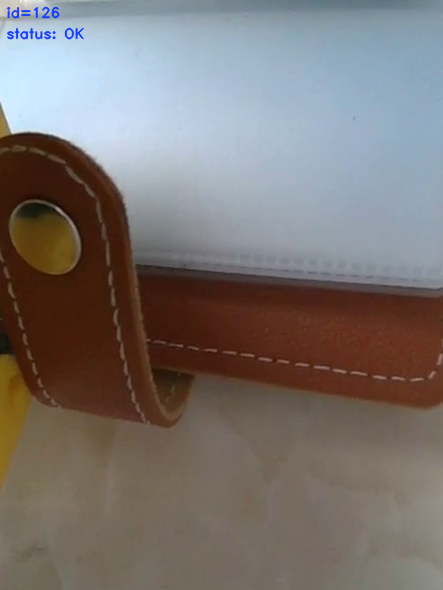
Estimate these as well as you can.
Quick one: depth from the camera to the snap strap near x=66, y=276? 6.4 centimeters
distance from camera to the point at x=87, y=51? 10.0 centimeters
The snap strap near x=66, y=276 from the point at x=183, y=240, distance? 2.4 centimeters
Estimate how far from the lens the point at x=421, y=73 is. 8.2 centimeters
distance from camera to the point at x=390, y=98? 8.2 centimeters
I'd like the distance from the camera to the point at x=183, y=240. 8.3 centimeters
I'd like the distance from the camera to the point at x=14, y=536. 9.4 centimeters
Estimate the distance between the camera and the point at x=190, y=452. 9.3 centimeters
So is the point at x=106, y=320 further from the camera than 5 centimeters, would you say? Yes
